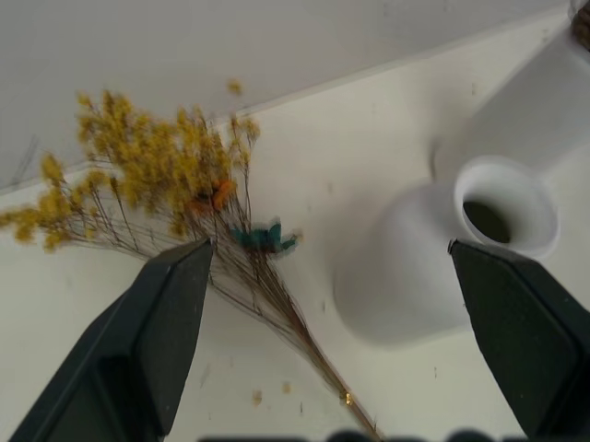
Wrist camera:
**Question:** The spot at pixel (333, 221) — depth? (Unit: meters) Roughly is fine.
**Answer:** 0.29 meters

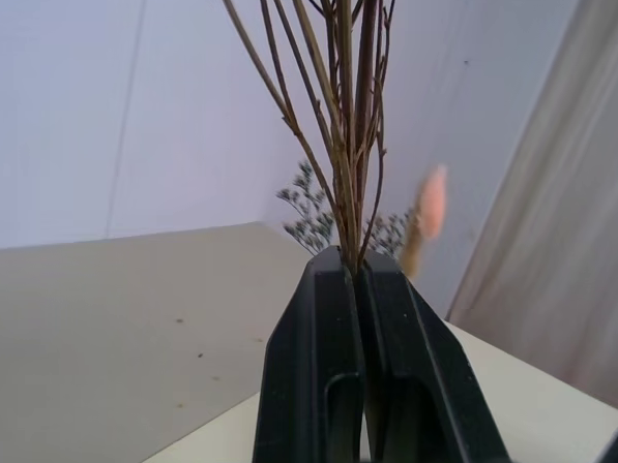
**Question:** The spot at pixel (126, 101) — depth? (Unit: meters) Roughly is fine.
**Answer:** 0.58 meters

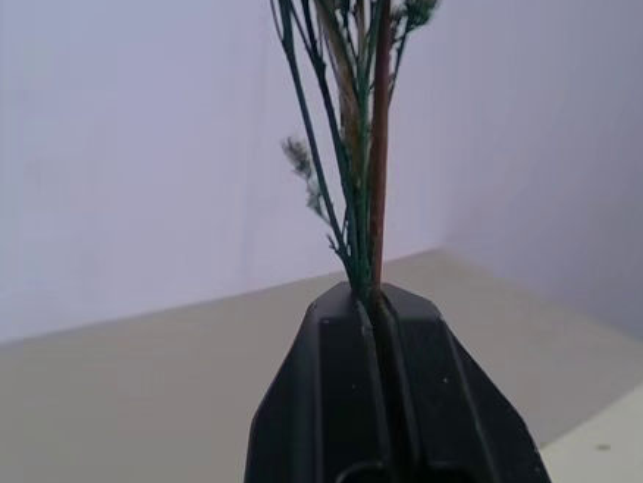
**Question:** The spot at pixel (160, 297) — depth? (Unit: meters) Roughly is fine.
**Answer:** 0.66 meters

